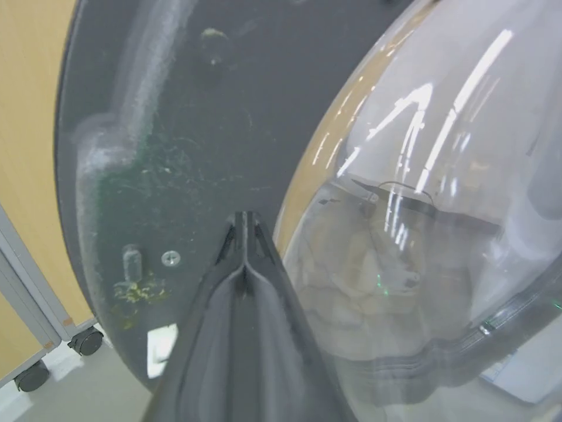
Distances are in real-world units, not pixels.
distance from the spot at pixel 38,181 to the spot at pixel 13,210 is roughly 6 cm
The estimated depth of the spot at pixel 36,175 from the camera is 39 cm.
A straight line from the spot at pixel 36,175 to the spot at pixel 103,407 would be 49 cm long.
